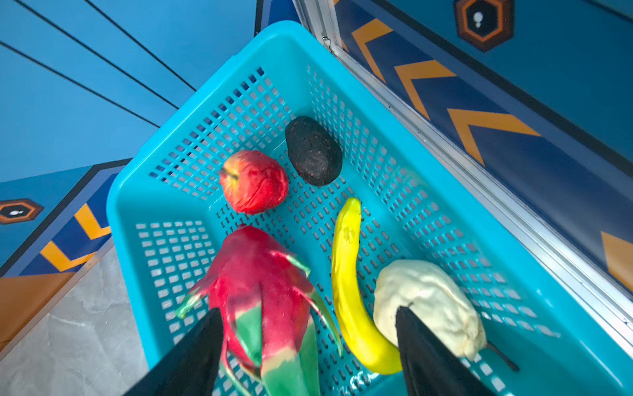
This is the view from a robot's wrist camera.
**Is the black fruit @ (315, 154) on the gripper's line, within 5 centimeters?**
Yes

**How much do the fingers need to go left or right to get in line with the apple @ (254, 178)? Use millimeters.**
Left by 54 millimeters

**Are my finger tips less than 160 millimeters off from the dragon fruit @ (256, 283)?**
Yes

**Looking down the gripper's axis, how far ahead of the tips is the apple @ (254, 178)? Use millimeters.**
148 millimeters

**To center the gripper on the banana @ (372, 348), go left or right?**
Right

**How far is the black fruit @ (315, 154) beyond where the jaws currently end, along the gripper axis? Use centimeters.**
15.7 centimeters

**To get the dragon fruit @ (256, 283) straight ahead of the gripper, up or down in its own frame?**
Down

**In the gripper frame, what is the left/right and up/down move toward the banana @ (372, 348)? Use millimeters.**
Right by 58 millimeters; down by 119 millimeters

